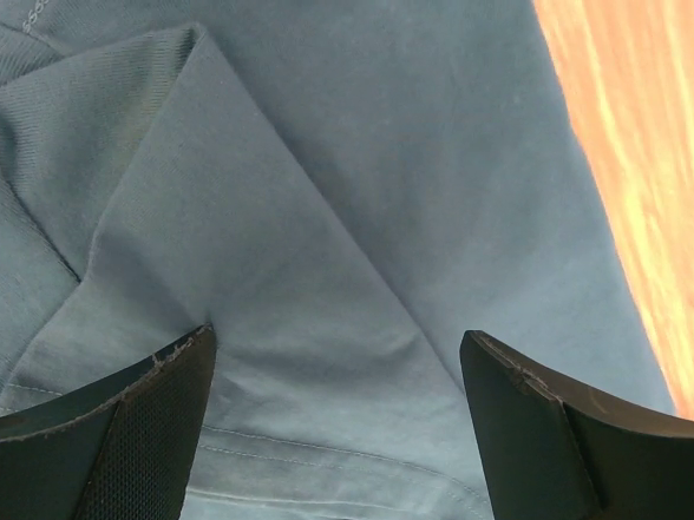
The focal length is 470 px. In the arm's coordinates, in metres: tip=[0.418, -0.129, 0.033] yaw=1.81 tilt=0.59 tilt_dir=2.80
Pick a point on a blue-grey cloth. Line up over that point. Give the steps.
Blue-grey cloth: at (346, 183)
Going straight down, the gripper lands at: (324, 319)
Error right in the image: about 0.007 m
Error up in the image: about 0.048 m
Image right, in the arm's axes = (cos(yaw), sin(yaw)) = (cos(1.81), sin(1.81)) = (-0.237, 0.972)
Image up, in the arm's axes = (-sin(yaw), cos(yaw)) = (-0.972, -0.237)
Move = error right * image right + error up * image up = 0.007 * (-0.237, 0.972) + 0.048 * (-0.972, -0.237) = (-0.048, -0.005) m
Goal = tip + move = (0.418, -0.129) + (-0.048, -0.005) = (0.370, -0.134) m
Length of the move = sqrt((-0.048)^2 + (-0.005)^2) = 0.048 m
Lined up already (within 0.02 m)? 0.048 >= 0.02, so no
